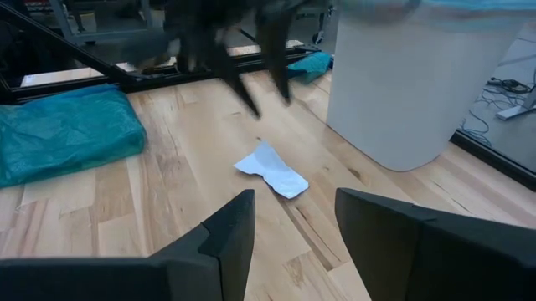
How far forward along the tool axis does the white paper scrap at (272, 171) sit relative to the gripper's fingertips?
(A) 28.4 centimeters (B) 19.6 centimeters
A
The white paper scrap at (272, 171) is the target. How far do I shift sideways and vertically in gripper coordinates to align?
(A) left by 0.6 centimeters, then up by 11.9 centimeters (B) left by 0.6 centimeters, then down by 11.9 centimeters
B
